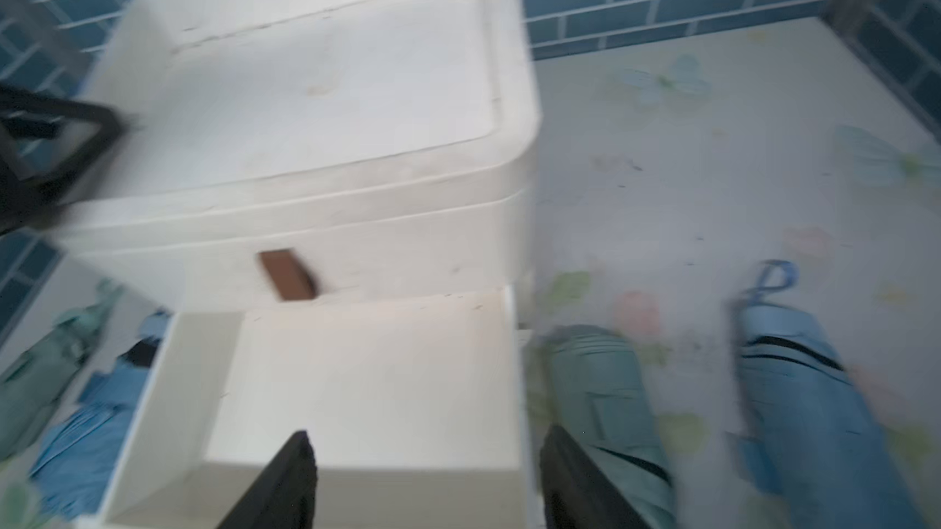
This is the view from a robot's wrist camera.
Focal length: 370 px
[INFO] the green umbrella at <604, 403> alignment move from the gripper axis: right: 141 mm / down: 148 mm
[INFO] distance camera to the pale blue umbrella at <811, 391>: 257 mm
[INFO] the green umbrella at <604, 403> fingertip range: 245 mm
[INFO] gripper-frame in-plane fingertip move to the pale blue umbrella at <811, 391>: right: 273 mm / down: 120 mm
